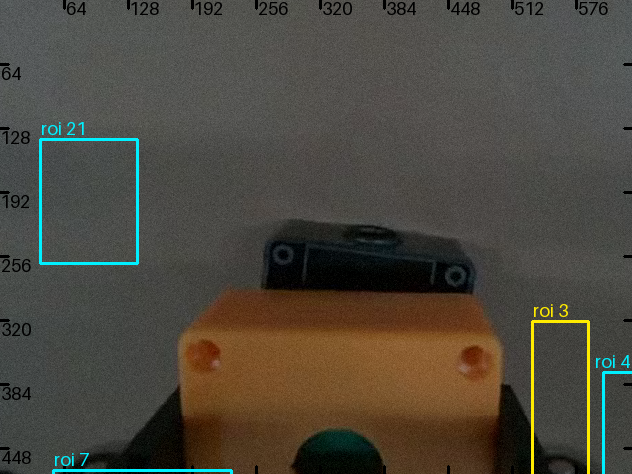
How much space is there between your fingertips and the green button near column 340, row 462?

Approximately 2.9 cm

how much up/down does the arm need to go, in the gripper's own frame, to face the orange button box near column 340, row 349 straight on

2.6 cm up

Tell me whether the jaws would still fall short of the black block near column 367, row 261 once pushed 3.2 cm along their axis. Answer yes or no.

No

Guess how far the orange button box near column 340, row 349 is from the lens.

Approximately 12.3 cm

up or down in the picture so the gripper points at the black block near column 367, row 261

Up

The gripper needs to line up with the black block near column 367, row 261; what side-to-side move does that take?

0.5 cm right

